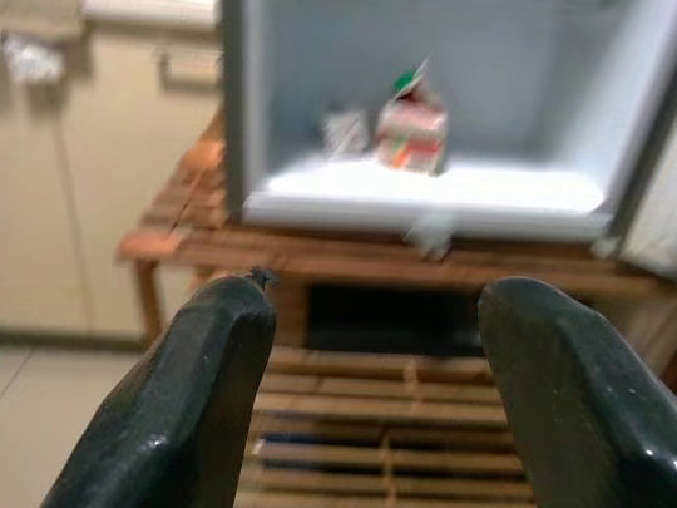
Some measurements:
Under 250 millimeters from the camera, the carton @ (408, 136)? Write 1 for yes and 0 for no.

0

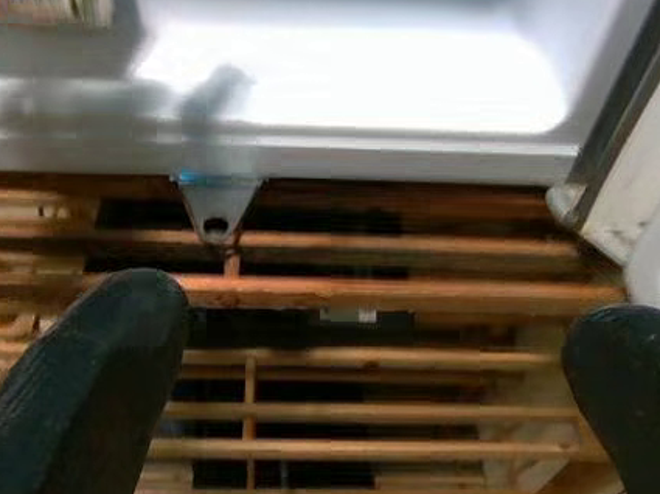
Under 150 millimeters from the camera, the surface at (494, 86)? Write 1 for yes and 0 for no.

0

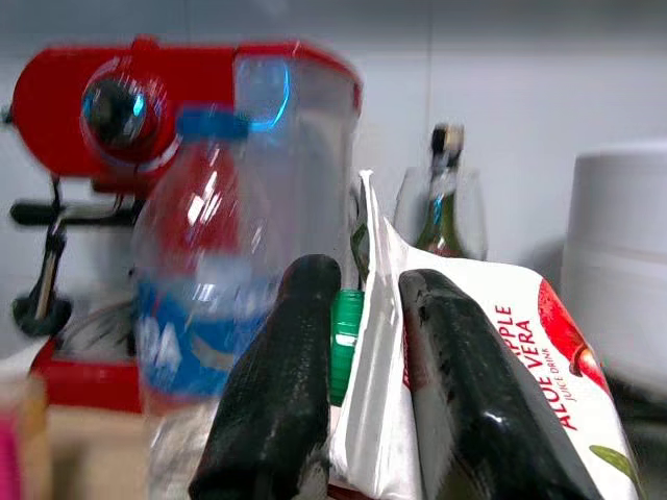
Under 80 millimeters from the camera, the white juice carton @ (559, 373)? Write 1 for yes and 0 for no.

0

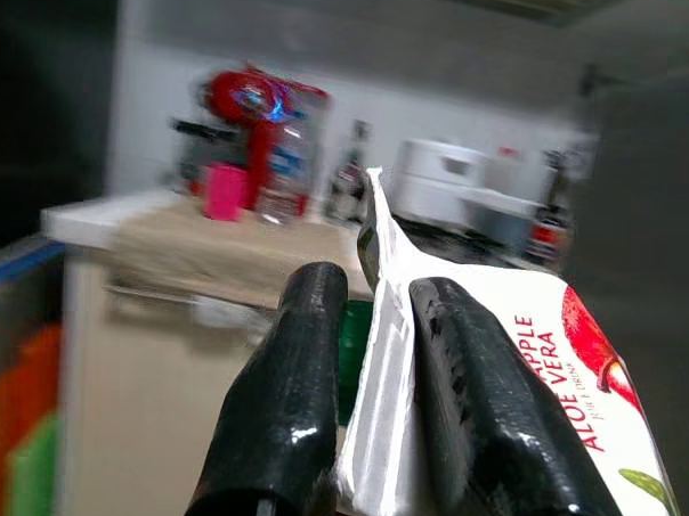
Under 30 millimeters from the camera, the juice carton @ (510, 382)? Write 1 for yes and 0 for no.

0

